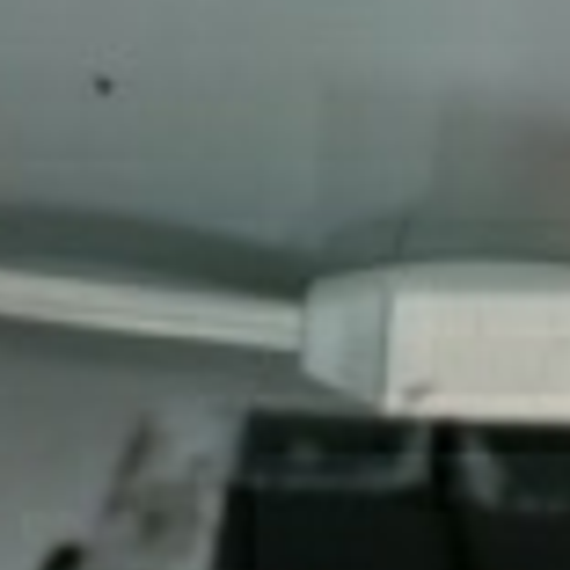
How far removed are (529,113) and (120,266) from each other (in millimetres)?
62

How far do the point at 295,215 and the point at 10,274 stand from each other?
4.0 centimetres

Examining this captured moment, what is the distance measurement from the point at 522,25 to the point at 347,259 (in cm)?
4.0

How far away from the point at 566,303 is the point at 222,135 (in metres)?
0.054

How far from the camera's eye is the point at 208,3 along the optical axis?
0.503 feet

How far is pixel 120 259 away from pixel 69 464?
0.118 ft

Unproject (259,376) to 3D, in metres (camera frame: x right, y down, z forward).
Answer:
(-0.004, 0.014, 0.168)

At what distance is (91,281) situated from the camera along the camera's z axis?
15.9cm

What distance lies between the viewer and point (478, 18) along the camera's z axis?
150mm

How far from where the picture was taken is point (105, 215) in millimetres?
162

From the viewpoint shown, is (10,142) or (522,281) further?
(10,142)

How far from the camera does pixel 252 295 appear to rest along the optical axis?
0.528 feet

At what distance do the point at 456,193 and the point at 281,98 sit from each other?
28 millimetres

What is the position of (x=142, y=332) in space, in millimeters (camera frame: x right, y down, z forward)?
(-21, 7, 168)

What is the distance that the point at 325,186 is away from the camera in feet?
0.517

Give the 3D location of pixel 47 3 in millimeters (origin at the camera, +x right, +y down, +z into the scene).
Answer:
(-32, -38, 156)

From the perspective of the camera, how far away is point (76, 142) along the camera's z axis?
160 mm

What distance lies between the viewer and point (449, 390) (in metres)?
0.139

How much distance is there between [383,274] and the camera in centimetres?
15.0
